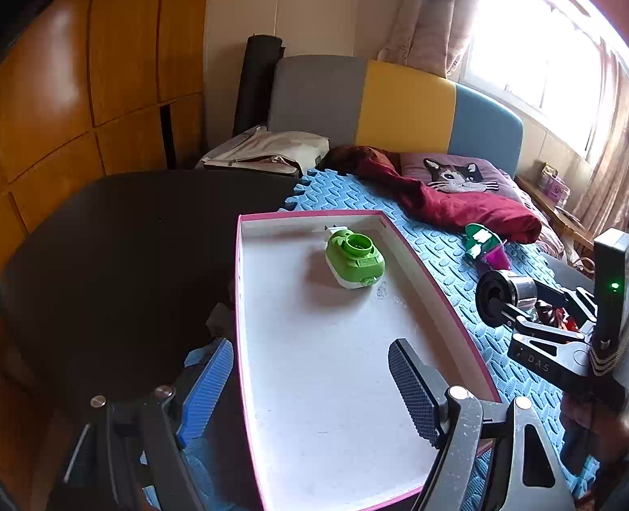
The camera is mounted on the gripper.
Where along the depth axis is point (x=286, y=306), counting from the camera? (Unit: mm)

Approximately 226 mm.

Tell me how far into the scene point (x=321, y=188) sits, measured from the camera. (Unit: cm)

Approximately 42.9 cm.

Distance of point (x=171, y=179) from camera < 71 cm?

Yes.

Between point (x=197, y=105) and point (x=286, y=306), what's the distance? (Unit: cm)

Approximately 137.7 cm.

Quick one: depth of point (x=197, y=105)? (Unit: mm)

Approximately 1077 mm.

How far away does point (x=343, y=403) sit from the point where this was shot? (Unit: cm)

Approximately 16.1 cm.

